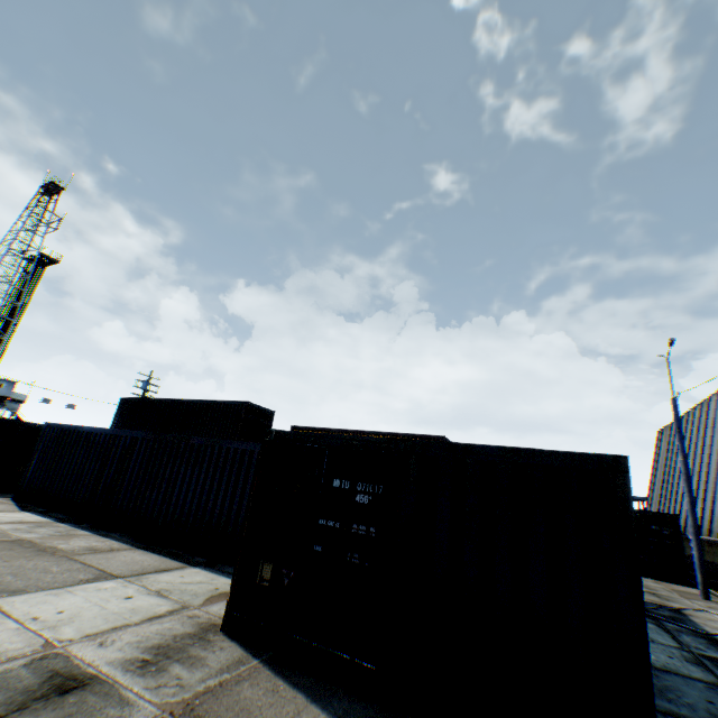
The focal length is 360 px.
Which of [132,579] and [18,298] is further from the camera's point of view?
[18,298]

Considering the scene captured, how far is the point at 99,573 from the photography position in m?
7.01

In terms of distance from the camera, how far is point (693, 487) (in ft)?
80.2

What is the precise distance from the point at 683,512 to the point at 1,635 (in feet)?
115

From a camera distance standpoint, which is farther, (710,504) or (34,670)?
(710,504)

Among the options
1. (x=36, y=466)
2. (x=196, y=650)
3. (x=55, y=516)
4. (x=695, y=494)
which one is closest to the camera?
(x=196, y=650)

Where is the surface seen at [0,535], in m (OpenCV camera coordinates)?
(-8.65, 4.26, 8.66)

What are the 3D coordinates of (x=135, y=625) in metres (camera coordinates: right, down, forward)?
(-3.19, 3.80, 5.12)

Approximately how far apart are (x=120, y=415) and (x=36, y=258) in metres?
36.7

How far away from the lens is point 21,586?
5.91 meters

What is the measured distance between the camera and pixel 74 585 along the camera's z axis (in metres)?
6.28

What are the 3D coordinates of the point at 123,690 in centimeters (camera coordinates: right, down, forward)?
(-242, 341, 370)

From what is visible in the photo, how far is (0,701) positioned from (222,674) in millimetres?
2006

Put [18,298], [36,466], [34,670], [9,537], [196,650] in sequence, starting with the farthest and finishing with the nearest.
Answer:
[18,298] > [36,466] > [9,537] > [196,650] > [34,670]

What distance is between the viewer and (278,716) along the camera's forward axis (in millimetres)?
3639

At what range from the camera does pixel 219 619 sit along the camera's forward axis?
5703 millimetres

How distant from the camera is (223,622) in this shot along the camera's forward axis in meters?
5.37

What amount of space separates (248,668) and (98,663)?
168 cm

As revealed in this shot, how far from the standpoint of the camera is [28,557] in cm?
741

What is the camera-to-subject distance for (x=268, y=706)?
3.77 meters

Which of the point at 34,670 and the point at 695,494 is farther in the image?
the point at 695,494

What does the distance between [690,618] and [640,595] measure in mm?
10587

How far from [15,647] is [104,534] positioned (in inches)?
281
